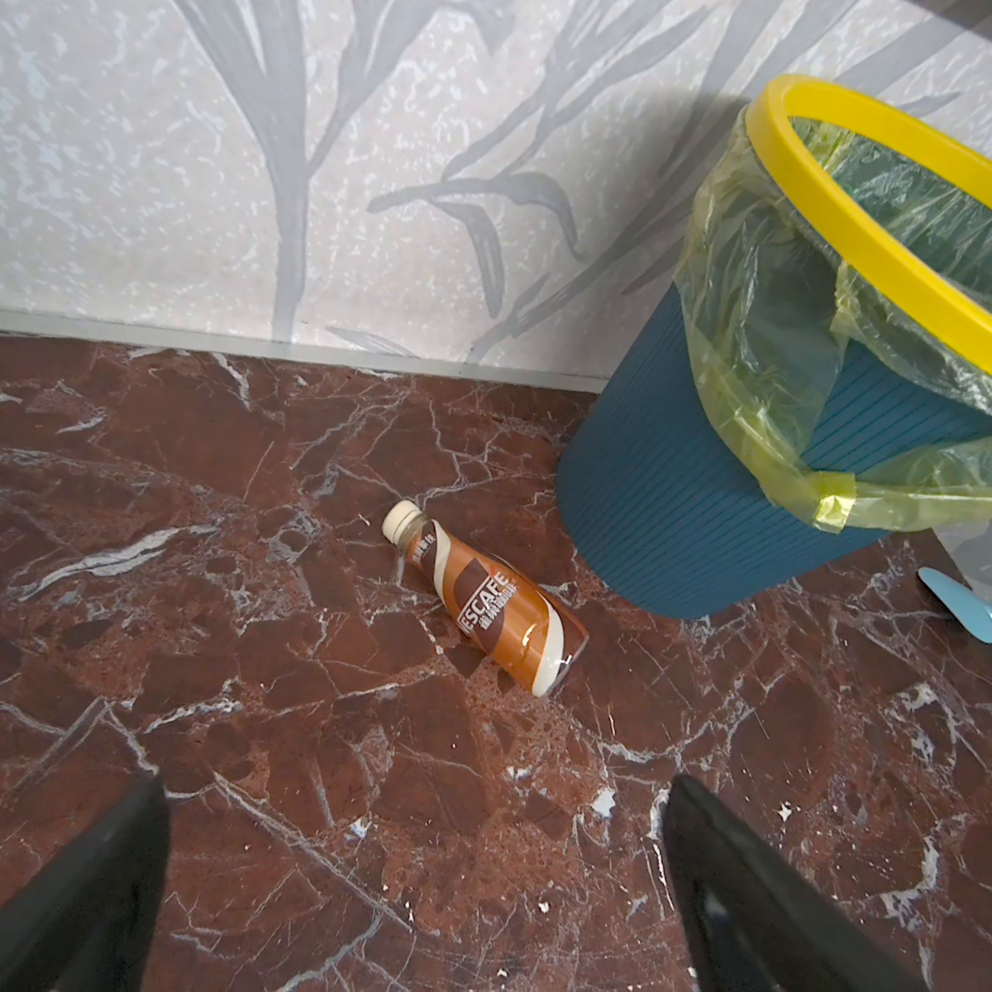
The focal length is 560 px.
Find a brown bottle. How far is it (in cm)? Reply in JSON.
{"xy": [510, 617], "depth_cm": 37.7}
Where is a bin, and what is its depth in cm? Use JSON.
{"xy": [901, 356], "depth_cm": 24.2}
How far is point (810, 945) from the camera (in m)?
0.060
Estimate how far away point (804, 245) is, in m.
0.271
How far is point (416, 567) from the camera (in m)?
0.440
